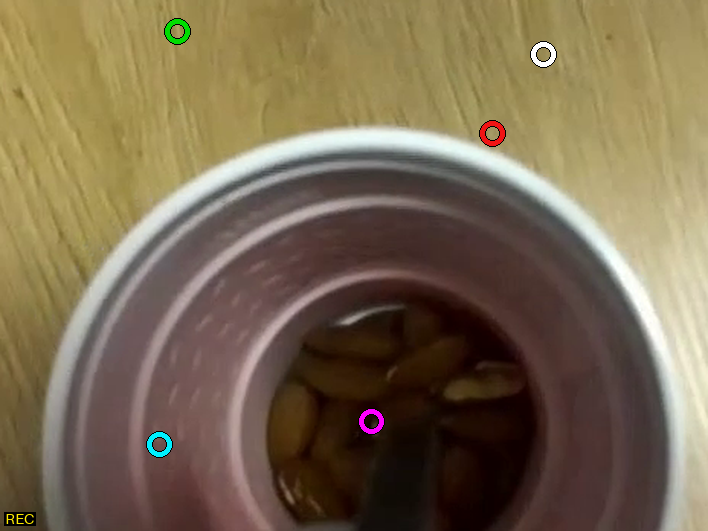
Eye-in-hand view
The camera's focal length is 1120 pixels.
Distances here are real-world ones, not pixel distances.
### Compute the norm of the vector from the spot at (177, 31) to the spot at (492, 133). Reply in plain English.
About 8.4 cm.

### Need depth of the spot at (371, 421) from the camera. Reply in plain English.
The camera is 26.0 cm from the spot at (371, 421).

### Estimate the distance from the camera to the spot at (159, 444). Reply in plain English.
I'd estimate 19.7 cm.

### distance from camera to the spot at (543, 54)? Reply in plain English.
Depth: 29.0 cm.

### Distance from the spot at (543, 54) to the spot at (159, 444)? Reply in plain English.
That's roughly 15.1 cm.

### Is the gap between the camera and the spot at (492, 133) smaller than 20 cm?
Nope

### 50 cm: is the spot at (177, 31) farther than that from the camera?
Nope

